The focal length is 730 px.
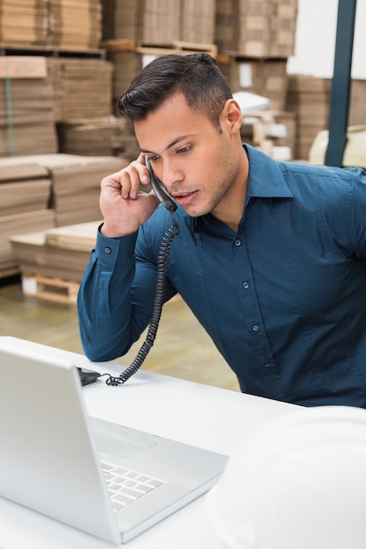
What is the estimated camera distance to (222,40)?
878cm

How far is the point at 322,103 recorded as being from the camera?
9047 mm

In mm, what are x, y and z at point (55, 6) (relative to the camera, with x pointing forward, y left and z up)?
(7039, 1226, 2584)

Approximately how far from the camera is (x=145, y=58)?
782 centimetres

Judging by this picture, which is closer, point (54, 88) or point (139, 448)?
point (139, 448)

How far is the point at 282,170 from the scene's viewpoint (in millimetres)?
2127

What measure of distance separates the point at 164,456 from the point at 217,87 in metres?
1.05

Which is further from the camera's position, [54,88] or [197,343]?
[54,88]

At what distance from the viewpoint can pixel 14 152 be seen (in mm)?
6723

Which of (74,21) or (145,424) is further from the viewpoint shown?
(74,21)

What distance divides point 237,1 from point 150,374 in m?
7.52

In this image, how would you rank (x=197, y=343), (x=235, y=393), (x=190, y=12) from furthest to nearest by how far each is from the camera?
1. (x=190, y=12)
2. (x=197, y=343)
3. (x=235, y=393)

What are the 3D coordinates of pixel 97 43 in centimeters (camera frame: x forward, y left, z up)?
(761, 89, 241)

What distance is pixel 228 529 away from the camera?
37.4 inches

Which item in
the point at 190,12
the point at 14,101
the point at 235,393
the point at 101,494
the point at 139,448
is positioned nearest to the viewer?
the point at 101,494

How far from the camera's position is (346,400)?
2117 mm

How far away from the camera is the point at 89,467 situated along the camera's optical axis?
1105 mm

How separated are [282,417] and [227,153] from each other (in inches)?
44.7

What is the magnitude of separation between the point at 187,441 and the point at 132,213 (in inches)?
31.5

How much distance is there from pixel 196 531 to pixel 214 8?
8227 millimetres

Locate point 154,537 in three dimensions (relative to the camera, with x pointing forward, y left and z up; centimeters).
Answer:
(120, 5, -43)

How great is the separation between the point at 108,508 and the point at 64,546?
4.7 inches

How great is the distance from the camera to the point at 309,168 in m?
2.13
